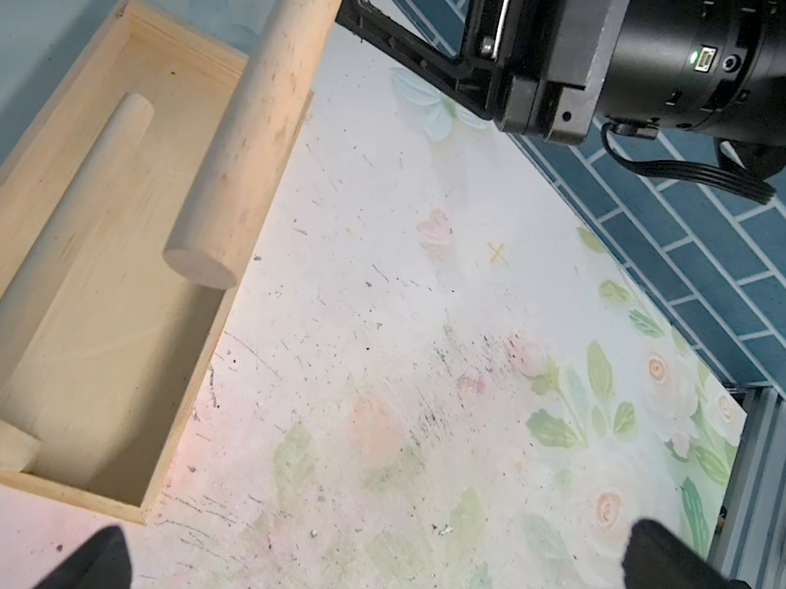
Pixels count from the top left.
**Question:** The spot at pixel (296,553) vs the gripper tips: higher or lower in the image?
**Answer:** The spot at pixel (296,553) is lower in the image.

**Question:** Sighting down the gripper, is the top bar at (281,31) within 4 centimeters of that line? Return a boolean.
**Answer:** False

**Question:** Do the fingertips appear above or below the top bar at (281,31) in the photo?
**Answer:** The fingertips appear below the top bar at (281,31) in the photo.

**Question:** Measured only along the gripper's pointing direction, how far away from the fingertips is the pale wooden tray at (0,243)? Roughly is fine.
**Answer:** The pale wooden tray at (0,243): 21 centimeters.

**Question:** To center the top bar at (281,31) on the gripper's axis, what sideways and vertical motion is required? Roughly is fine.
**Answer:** Move 3 centimeters left and 7 centimeters up.

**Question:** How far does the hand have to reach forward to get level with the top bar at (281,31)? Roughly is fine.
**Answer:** 9 centimeters from the fingertips.

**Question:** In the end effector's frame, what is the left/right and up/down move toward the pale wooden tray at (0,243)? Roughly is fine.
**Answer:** Move 23 centimeters left and 5 centimeters down.

